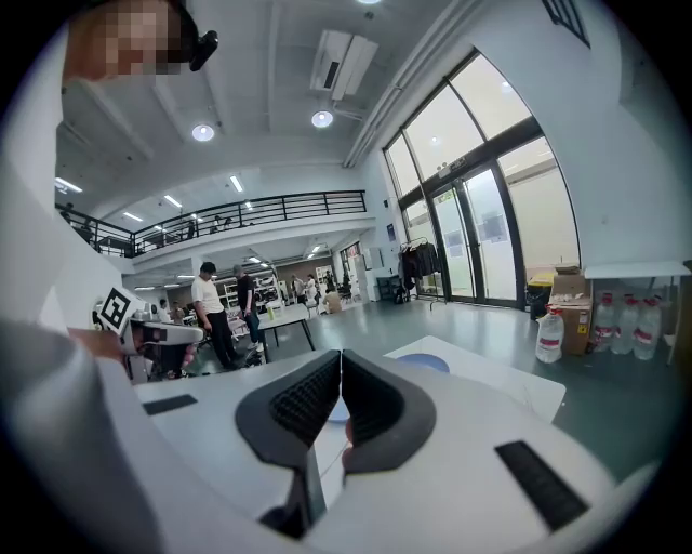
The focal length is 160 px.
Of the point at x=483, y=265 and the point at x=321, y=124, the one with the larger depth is the point at x=321, y=124.
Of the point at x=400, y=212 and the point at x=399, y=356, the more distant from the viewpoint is the point at x=400, y=212.
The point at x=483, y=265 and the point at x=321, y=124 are 483 centimeters apart.
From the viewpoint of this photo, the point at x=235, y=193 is 409 centimeters away.
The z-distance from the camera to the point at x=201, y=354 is 273 centimeters.
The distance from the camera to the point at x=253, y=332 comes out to 264 centimeters.
